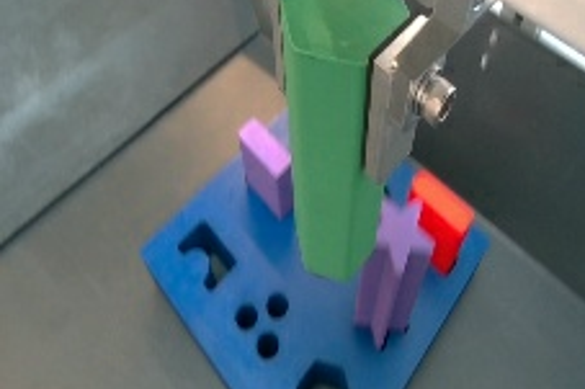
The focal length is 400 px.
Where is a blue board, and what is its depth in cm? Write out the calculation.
Location: (274, 331)
Endpoints: (160, 230), (408, 379)
Size in the image = sqrt((408 - 160)^2 + (379 - 230)^2) = 289 px
Physical size: about 23.9 cm
Distance = focal length * physical size / size in the image = 400 * 23.9 / 289 = 33.1 cm
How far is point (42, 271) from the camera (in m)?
0.407
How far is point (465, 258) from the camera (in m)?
0.365
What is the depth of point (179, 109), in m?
0.506
